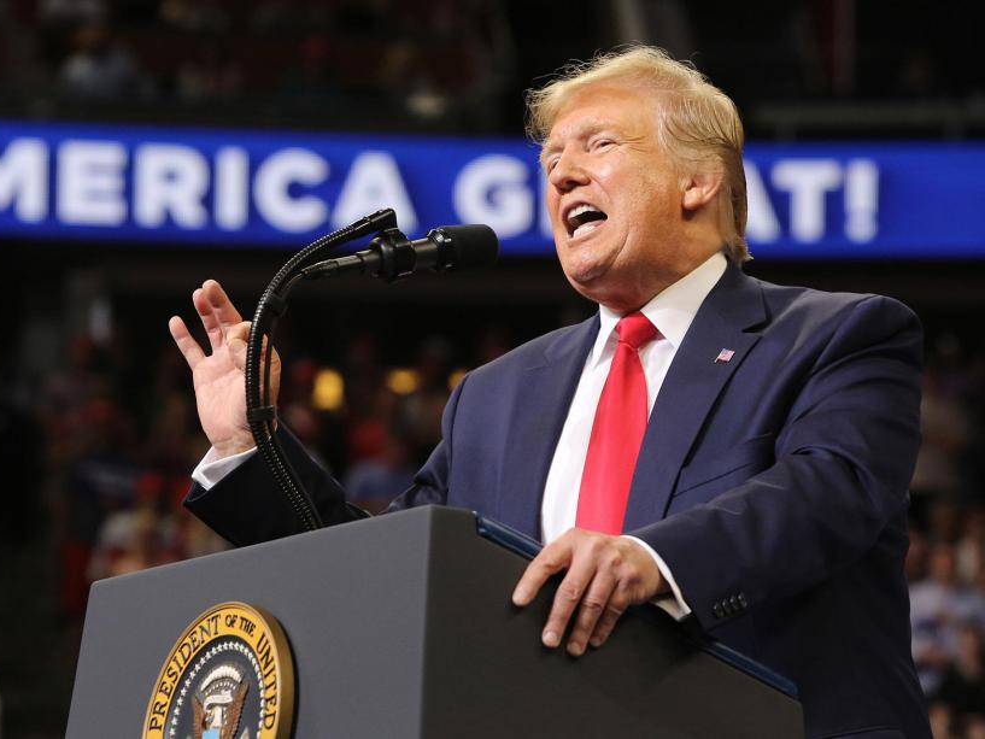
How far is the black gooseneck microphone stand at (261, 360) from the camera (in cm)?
395.9
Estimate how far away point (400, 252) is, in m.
4.098
